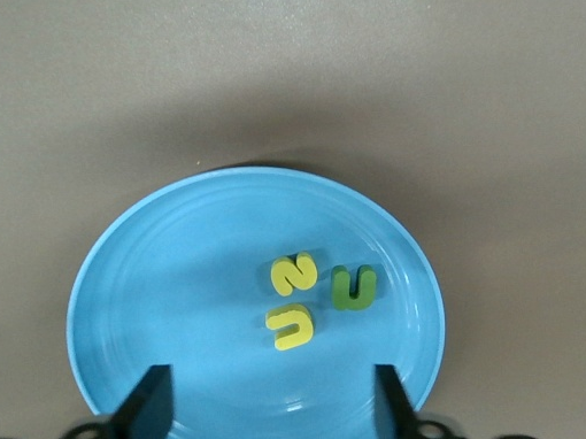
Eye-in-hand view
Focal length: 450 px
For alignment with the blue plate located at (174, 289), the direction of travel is left.
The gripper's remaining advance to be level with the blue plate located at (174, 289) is 7.9 cm.
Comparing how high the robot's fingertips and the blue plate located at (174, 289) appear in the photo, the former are lower.
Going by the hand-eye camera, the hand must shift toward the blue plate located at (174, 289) up.
